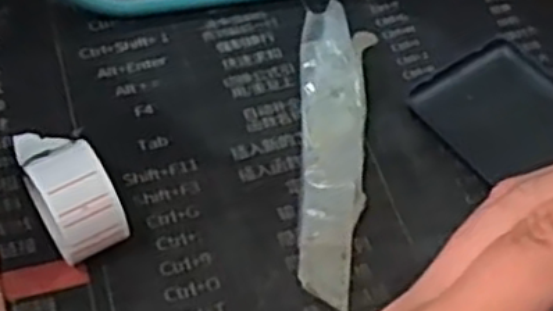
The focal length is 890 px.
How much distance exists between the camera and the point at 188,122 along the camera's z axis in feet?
1.153

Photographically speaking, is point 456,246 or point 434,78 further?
point 434,78

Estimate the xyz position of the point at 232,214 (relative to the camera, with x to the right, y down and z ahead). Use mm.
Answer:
(-16, 22, 328)

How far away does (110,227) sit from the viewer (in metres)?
0.297

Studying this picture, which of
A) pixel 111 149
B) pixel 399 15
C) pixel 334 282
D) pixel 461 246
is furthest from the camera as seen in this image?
pixel 399 15

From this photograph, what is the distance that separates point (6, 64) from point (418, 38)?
0.560ft

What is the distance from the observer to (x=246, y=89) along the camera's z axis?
360 millimetres

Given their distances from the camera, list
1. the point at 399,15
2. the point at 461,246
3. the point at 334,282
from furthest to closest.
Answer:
the point at 399,15, the point at 334,282, the point at 461,246

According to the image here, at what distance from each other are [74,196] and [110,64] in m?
0.095

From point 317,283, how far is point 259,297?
21 mm

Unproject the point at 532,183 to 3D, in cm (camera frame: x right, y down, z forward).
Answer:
(6.6, 0.7, 22.9)

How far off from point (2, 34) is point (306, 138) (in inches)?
5.48

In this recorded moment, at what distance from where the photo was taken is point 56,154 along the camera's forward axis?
11.92 inches

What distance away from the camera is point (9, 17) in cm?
38.4

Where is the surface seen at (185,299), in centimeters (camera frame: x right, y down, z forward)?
(-3.1, 4.9, 30.8)

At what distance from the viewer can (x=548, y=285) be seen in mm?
200

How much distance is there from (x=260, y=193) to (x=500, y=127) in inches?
3.84

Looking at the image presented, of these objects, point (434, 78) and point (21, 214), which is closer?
point (21, 214)

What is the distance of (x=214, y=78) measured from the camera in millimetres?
364

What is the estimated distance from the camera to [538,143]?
341 millimetres

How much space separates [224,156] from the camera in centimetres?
34.1

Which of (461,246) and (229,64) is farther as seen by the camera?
(229,64)

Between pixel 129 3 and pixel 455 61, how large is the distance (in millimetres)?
137
